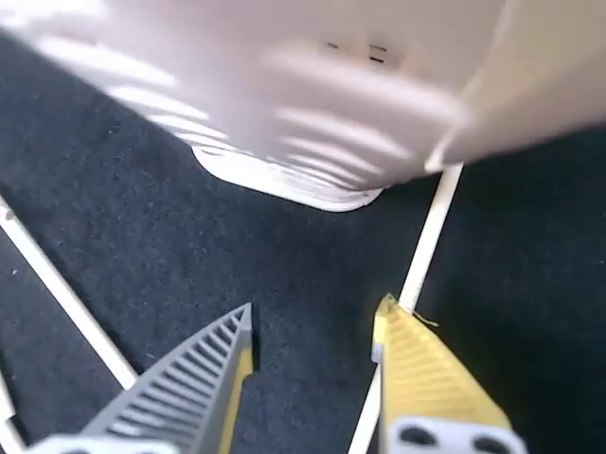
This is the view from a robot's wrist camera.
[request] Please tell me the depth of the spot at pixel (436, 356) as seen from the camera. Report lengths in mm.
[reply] 99 millimetres
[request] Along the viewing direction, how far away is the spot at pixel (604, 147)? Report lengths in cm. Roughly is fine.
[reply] 13 centimetres
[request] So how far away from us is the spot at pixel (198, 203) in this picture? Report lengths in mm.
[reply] 145 millimetres
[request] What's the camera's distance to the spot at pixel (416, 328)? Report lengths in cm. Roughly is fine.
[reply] 11 centimetres
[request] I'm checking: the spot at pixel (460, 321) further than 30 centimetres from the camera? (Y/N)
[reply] N
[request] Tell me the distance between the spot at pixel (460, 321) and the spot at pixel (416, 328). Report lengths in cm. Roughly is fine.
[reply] 4 centimetres
